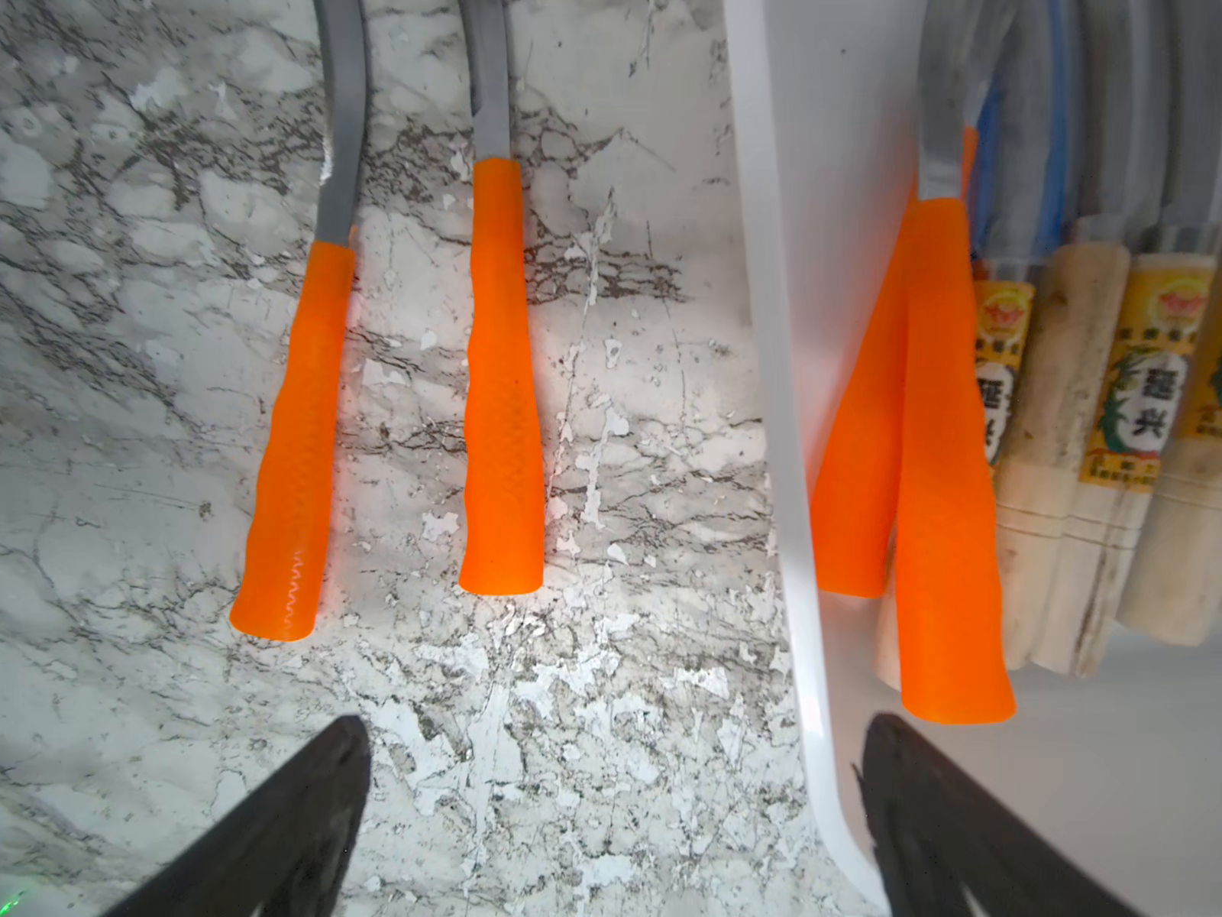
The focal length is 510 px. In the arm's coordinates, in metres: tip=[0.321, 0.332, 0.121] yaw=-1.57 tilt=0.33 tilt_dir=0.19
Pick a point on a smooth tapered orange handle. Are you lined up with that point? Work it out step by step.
Smooth tapered orange handle: pixel (504, 441)
Where the gripper would land: (622, 549)
Error right in the image ~ -0.042 m
Error up in the image ~ 0.042 m
Image right, in the arm's axes = (cos(yaw), sin(yaw)) = (cos(-1.57), sin(-1.57)) = (0.001, -1.000)
Image up, in the arm's axes = (-sin(yaw), cos(yaw)) = (1.000, 0.001)
Move = error right * image right + error up * image up = -0.042 * (0.001, -1.000) + 0.042 * (1.000, 0.001) = (0.042, 0.042) m
Target = tip + move = (0.321, 0.332) + (0.042, 0.042) = (0.363, 0.374) m
Distance to move = sqrt(0.042**2 + 0.042**2) = 0.059 m
Lined up (within 0.02 m)? 0.059 >= 0.02, so no
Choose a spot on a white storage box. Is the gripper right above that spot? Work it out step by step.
White storage box: pixel (1166, 766)
Where the gripper would land: (622, 549)
Error right in the image ~ 0.195 m
Error up in the image ~ -0.063 m
Image right, in the arm's axes = (cos(yaw), sin(yaw)) = (cos(-1.57), sin(-1.57)) = (0.001, -1.000)
Image up, in the arm's axes = (-sin(yaw), cos(yaw)) = (1.000, 0.001)
Move = error right * image right + error up * image up = 0.195 * (0.001, -1.000) + (-0.063) * (1.000, 0.001) = (-0.063, -0.195) m
Target = tip + move = (0.321, 0.332) + (-0.063, -0.195) = (0.258, 0.137) m
Distance to move = sqrt((-0.063)**2 + (-0.195)**2) = 0.205 m
Lined up (within 0.02 m)? 0.205 >= 0.02, so no
